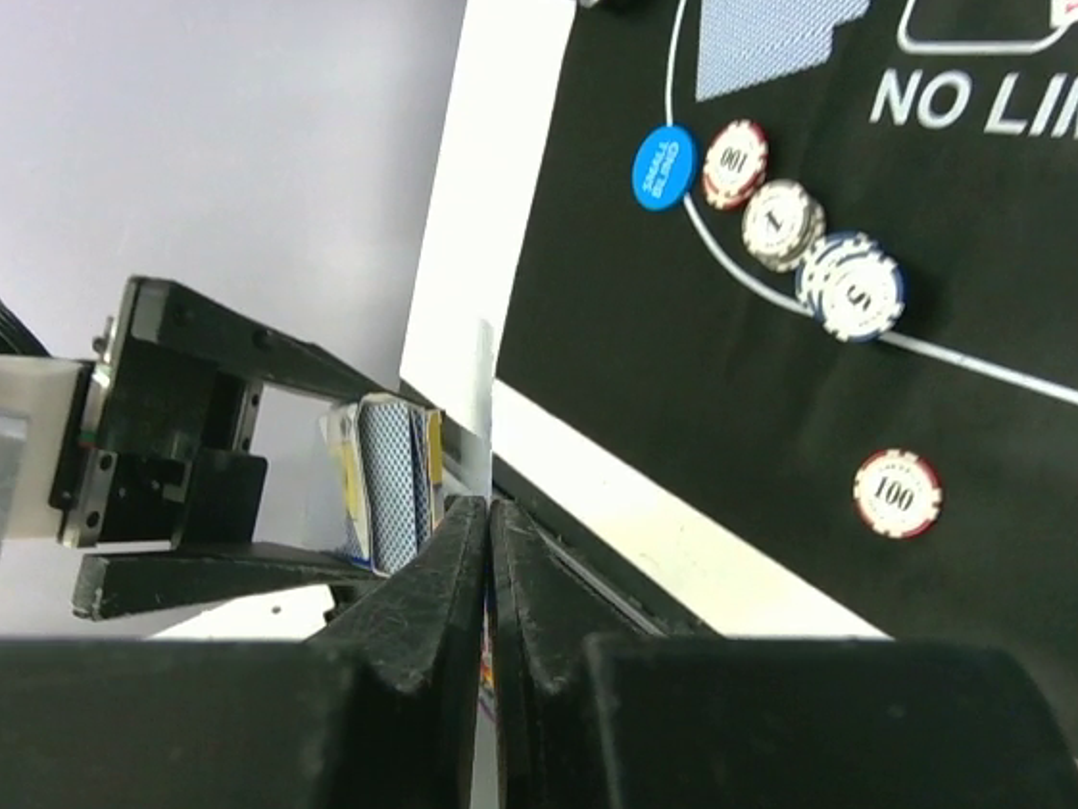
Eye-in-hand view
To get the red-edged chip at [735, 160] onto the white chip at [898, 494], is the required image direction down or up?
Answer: down
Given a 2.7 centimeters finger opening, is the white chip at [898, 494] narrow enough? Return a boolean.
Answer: False
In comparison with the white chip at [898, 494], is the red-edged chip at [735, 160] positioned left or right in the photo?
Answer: left
